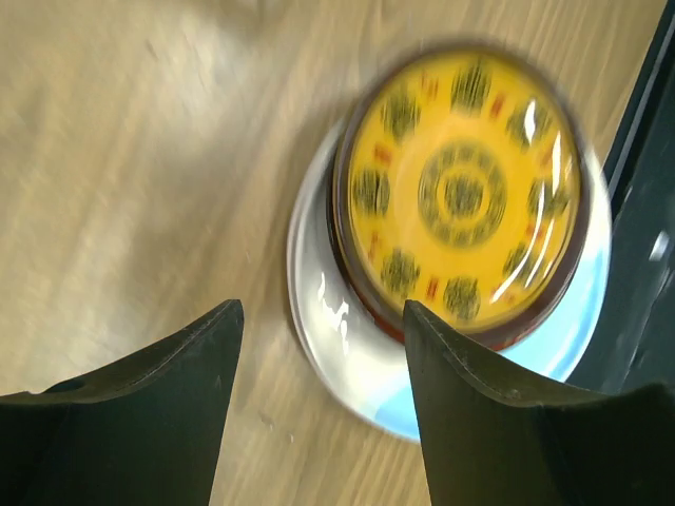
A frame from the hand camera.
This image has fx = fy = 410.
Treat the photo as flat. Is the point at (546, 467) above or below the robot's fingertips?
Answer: In the photo, the point at (546, 467) is below the robot's fingertips.
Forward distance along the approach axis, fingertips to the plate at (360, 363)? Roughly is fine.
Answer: Something like 15 mm.
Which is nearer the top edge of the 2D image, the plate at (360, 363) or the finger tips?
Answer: The finger tips are closer to the top edge than the plate at (360, 363).
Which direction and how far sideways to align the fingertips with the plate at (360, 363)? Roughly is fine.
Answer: About 17 mm to the right, I think.
